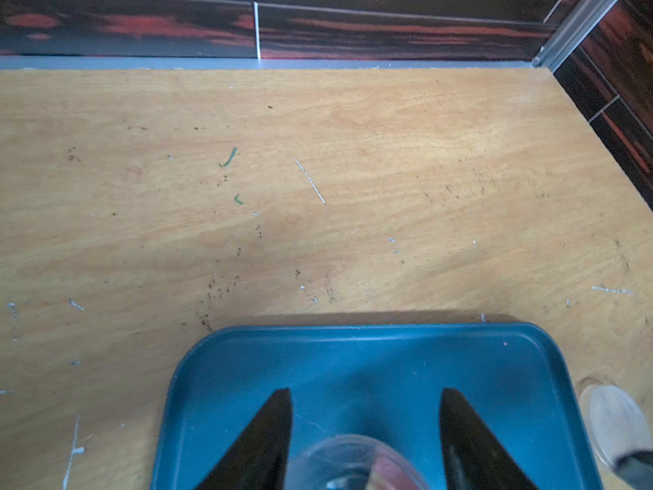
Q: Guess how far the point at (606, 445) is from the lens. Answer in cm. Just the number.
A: 20.4
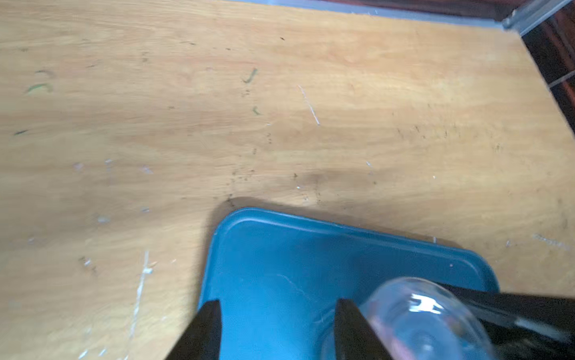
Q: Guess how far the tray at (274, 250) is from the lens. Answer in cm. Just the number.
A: 24.8
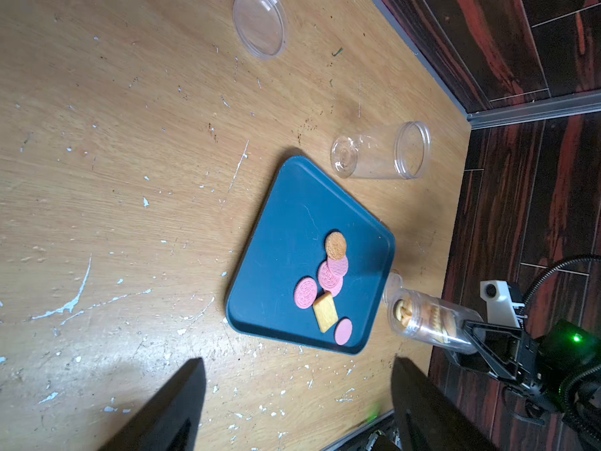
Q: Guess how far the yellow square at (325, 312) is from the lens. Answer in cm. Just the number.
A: 39.2
